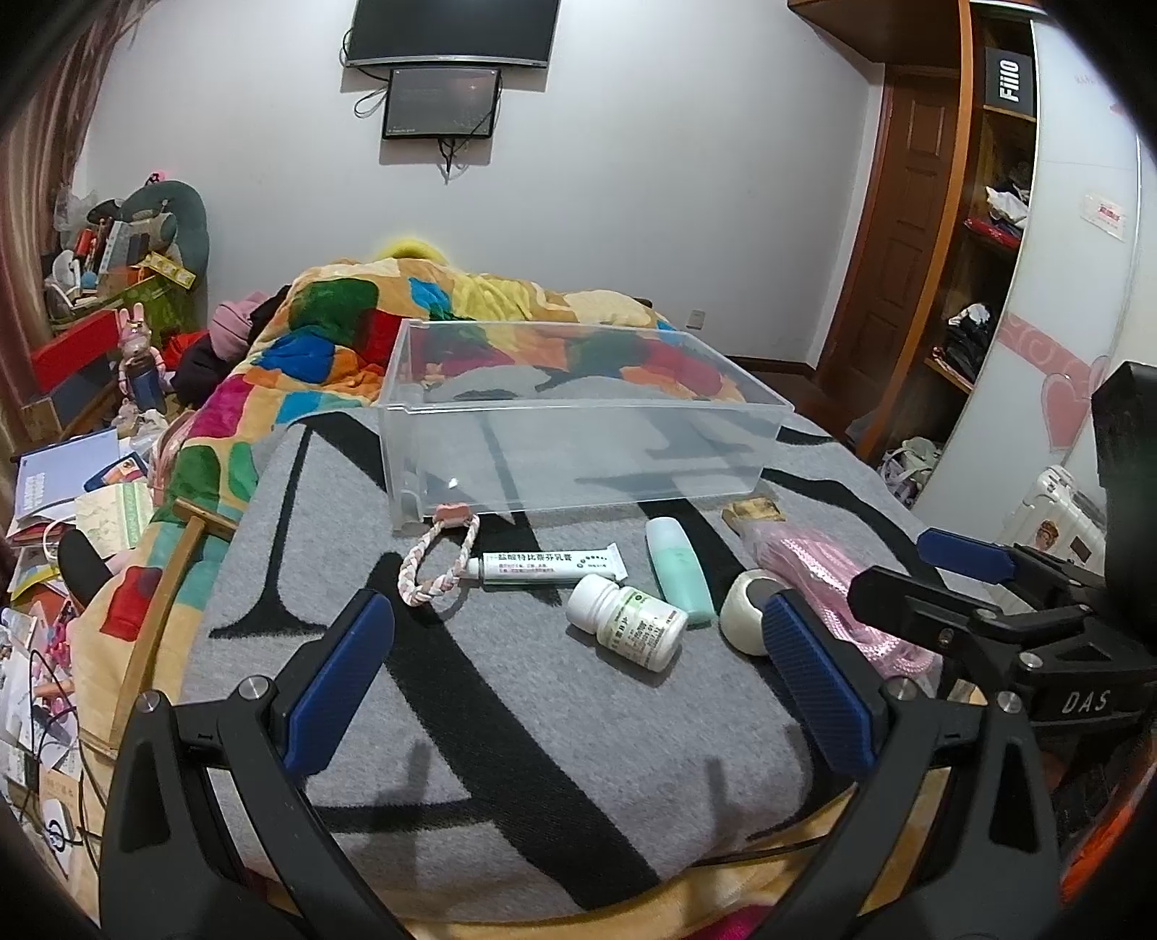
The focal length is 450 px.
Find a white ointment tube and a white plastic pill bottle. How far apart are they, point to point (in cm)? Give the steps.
White ointment tube: at (496, 566), depth ≈ 20.7 cm
White plastic pill bottle: at (636, 625), depth ≈ 17.3 cm
Offset across the image ≈ 6.5 cm
Depth offset = 20.7 - 17.3 = 3.4 cm
Total distance = √(offset across the image² + depth offset²) = √(6.5² + 3.4²) = 7.3 cm
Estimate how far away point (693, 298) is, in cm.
197.0
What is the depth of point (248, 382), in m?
0.50
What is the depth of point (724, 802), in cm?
12.7
